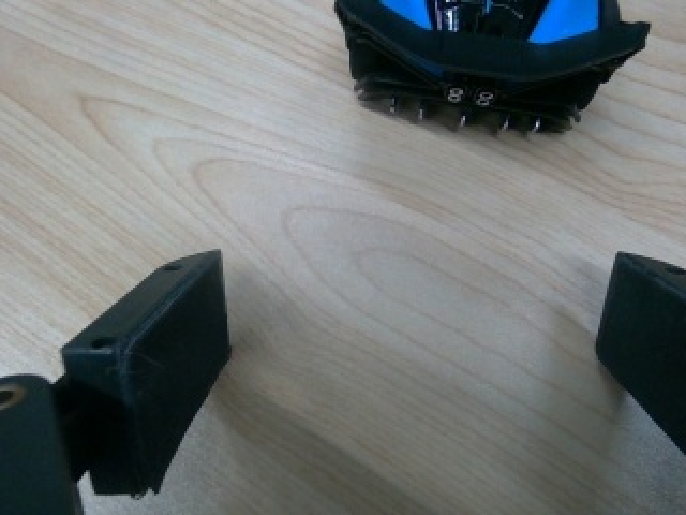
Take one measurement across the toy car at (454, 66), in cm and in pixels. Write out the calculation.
Actual size ≈ 6.6 cm
Endpoints: (350, 66), (620, 66)
Size in pixels = 620 - 350 = 270 px
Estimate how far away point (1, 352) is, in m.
0.102
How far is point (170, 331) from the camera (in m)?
0.069
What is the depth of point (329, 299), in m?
0.107
